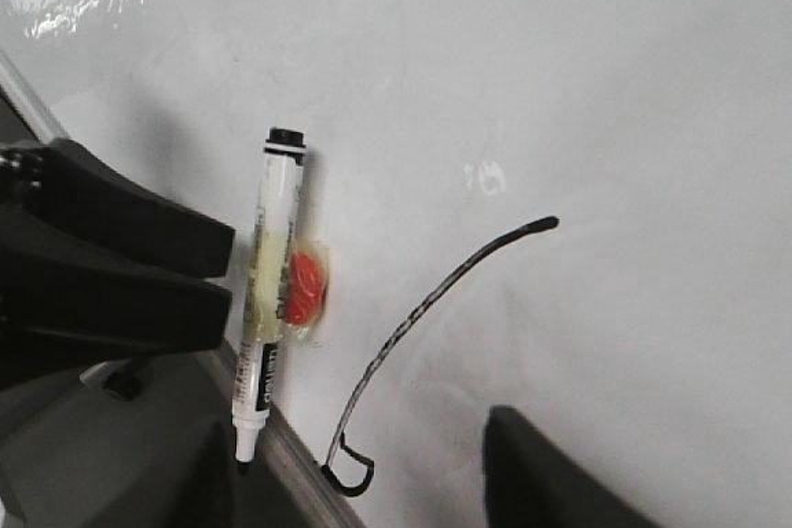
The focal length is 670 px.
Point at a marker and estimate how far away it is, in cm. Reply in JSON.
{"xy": [286, 150], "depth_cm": 24.9}
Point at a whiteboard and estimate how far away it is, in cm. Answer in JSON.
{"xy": [472, 99], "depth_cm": 22.5}
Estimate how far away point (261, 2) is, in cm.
29.8
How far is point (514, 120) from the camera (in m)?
0.215
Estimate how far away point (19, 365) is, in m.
0.205
